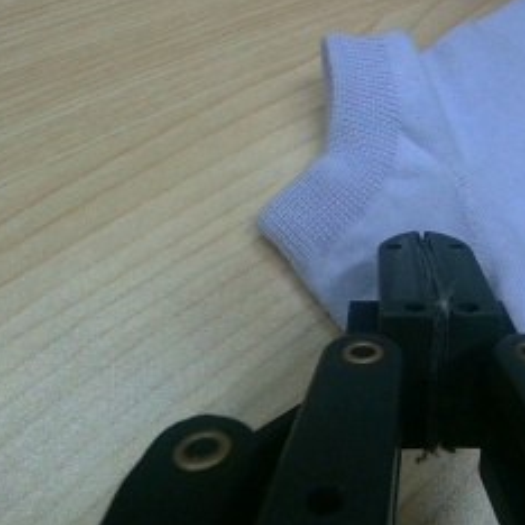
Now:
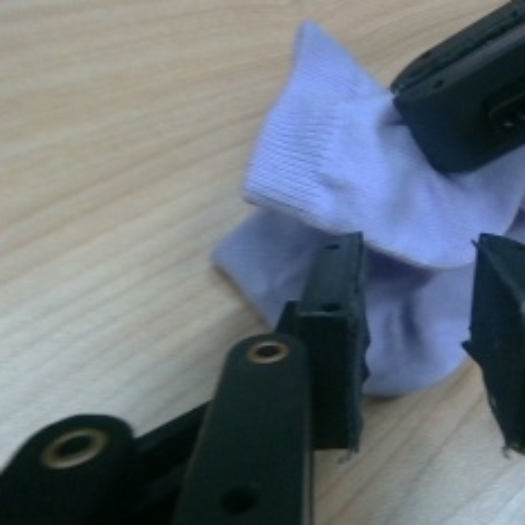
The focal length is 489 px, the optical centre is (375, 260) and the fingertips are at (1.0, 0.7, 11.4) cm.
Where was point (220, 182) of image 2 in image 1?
[258, 147]
